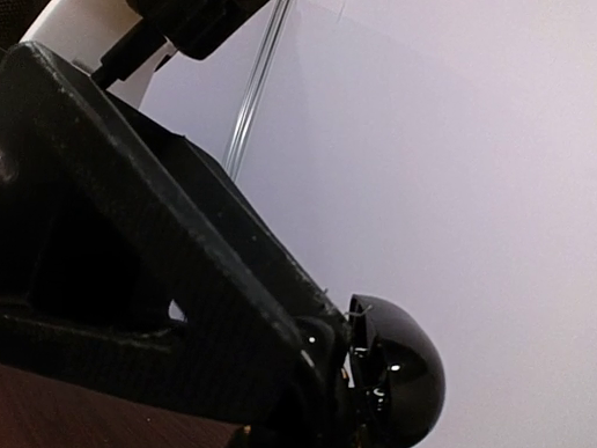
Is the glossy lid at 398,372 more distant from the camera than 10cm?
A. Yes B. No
B.
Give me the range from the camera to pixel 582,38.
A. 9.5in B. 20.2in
B.
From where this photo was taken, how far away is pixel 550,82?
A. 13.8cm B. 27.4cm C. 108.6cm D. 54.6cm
D.
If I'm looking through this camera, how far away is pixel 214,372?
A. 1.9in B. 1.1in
A.
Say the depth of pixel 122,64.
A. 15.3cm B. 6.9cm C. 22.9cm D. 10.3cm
D.
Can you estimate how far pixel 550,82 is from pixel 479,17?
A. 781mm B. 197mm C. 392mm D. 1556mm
B.
